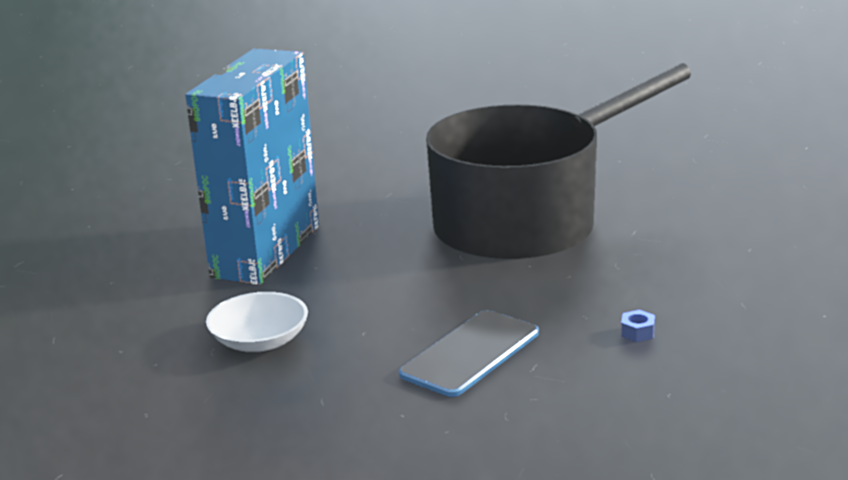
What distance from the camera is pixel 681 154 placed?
177.6 cm

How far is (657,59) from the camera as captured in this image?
6.998 feet

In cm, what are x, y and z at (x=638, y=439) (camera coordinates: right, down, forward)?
(19.2, 17.8, 119.1)

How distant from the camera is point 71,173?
1818 millimetres

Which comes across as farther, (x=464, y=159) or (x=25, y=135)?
(x=25, y=135)

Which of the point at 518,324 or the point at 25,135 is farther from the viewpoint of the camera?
the point at 25,135

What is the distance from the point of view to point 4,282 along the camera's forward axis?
1.531 metres

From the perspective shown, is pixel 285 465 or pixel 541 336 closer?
pixel 285 465

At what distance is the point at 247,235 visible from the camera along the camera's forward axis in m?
1.471

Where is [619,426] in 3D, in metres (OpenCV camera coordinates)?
(0.178, 0.170, 1.210)

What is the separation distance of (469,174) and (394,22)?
95.7 cm

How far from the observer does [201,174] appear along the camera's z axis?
57.39 inches

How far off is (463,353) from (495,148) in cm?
41.7

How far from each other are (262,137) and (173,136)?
0.505 metres

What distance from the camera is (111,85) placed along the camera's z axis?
2146 mm

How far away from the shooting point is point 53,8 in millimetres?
2581

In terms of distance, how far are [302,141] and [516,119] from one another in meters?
0.277

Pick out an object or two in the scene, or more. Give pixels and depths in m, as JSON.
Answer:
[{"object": "nut", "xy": [637, 326], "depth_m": 1.337}, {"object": "bowl", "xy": [257, 321], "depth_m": 1.409}]
